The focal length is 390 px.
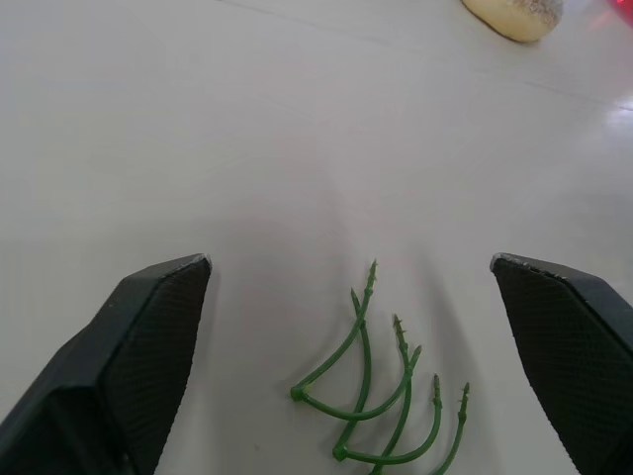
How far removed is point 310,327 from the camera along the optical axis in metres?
0.114

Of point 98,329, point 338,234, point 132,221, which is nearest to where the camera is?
point 98,329

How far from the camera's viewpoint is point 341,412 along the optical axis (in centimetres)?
10.5

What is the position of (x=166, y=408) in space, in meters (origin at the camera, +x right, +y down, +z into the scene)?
(-0.029, 0.032, 0.073)

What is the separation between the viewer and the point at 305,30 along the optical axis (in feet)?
0.625

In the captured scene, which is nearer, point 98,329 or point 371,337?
point 98,329

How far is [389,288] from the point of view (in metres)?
0.133

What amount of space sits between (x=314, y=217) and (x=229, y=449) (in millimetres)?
75

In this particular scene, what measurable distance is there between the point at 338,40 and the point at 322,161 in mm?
87

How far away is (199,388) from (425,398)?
0.221 ft

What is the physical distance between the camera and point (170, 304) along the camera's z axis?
0.250 feet

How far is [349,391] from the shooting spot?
110 millimetres

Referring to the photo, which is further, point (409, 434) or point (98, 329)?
point (409, 434)

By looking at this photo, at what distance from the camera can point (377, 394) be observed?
4.43 inches

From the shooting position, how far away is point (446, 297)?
0.464ft

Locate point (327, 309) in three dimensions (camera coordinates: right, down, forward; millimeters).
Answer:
(3, 22, 120)

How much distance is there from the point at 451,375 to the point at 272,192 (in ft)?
0.276

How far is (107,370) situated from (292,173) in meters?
0.097

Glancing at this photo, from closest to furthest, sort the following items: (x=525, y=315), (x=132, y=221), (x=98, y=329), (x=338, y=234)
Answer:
(x=98, y=329) → (x=525, y=315) → (x=132, y=221) → (x=338, y=234)

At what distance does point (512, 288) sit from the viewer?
8.9 cm

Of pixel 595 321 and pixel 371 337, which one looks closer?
pixel 595 321

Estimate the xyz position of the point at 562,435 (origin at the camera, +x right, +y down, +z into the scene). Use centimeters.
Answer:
(4.6, 3.7, 7.2)

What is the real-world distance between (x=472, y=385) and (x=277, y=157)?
0.335 feet
